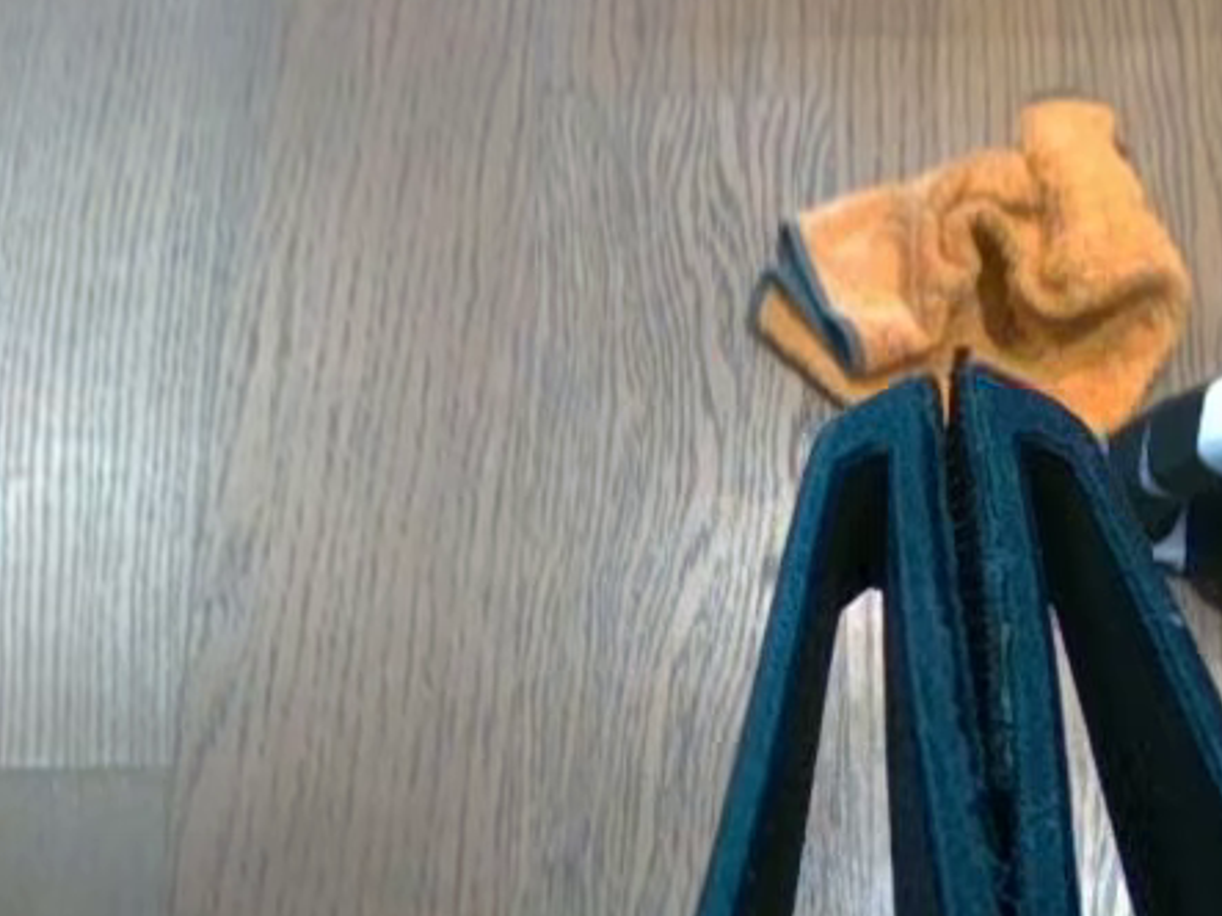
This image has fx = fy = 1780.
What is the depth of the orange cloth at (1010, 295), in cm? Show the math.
Real size: about 15.4 cm
Opposite edges: (816, 387), (1165, 223)
Size in pixels = sqrt((1165 - 816)^2 + (387 - 223)^2) = 386 px
Depth = focal length * real size / size in pixels = 1780 * 15.4 / 386 = 71.0 cm
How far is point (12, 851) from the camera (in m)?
0.653
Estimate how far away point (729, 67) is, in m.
0.788
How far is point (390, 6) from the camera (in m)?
0.792
